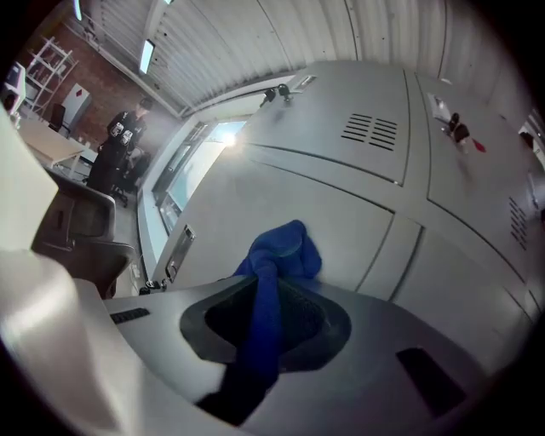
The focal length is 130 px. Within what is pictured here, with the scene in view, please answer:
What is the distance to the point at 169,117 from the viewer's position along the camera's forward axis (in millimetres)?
2544

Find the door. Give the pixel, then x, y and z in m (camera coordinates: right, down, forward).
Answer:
(289,192), at (0.021, -0.026, 0.141)

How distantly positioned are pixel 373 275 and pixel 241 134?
292mm

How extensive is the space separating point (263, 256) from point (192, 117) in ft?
13.650

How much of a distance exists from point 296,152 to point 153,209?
9.355ft

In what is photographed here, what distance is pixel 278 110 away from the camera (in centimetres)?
21.2

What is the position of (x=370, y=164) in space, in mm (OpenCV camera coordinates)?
(105, -53, 111)

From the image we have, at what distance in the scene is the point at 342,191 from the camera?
4.59 inches

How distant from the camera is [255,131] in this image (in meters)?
0.213

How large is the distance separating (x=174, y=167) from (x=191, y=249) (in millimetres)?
3328

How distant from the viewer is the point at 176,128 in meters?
2.766

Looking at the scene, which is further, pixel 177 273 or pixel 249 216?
pixel 177 273

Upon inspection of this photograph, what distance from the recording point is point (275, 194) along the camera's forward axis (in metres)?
0.148

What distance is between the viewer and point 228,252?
14.9 centimetres

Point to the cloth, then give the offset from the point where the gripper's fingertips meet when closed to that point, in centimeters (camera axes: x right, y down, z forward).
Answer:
[281, 252], offset (1.6, -2.1, 0.1)

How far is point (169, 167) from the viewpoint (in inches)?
104.09

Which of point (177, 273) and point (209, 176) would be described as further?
point (209, 176)

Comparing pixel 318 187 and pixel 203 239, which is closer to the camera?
pixel 318 187

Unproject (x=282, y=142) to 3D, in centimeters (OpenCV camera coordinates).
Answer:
(1.6, -10.6, 17.3)
